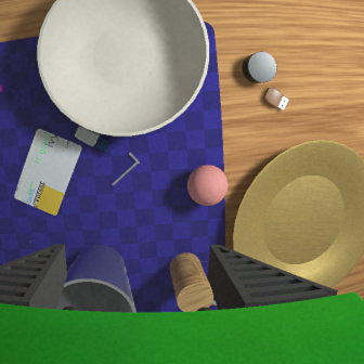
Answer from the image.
Operator: I'd like the distance from the camera to the plug at [92, 139].
Robot: 33.3 centimetres
Operator: How much distance separates the camera from pixel [116, 226]?
Robot: 37.1 centimetres
Operator: Looking at this photo, what's the depth of the bowl at [123, 52]?
Robot: 32.5 centimetres
Operator: If you measured from the camera, how much farther would the hex key at [129, 169] be than the cup at [102, 271]?
Robot: 5.9 centimetres
Operator: How far is it from the card at [47, 171] over to the ball at [207, 186]?
Robot: 17.3 centimetres
Operator: I want to know how far pixel [40, 94] is from the camera.
Robot: 32.5 centimetres
